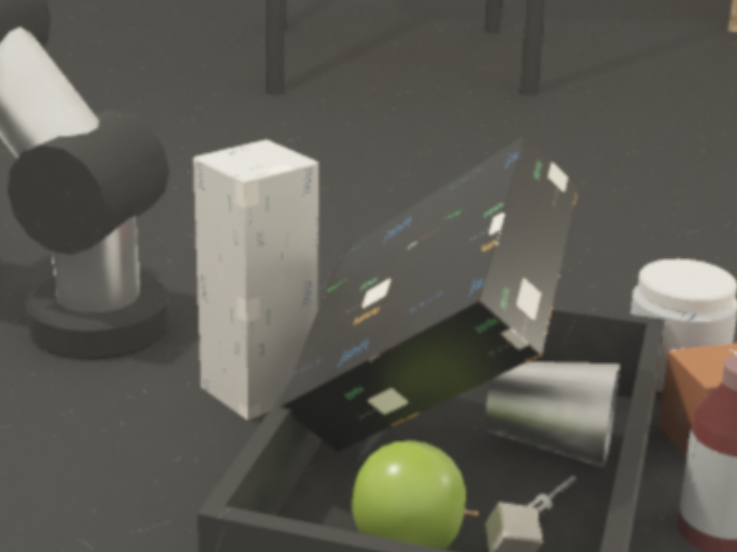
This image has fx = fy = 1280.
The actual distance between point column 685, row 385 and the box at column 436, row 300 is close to 273 millimeters.
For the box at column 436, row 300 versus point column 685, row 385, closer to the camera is the box at column 436, row 300.
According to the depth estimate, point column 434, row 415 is 1065 millimeters from the camera.
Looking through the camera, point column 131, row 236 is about 1146 millimeters away.
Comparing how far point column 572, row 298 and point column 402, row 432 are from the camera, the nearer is point column 402, row 432.
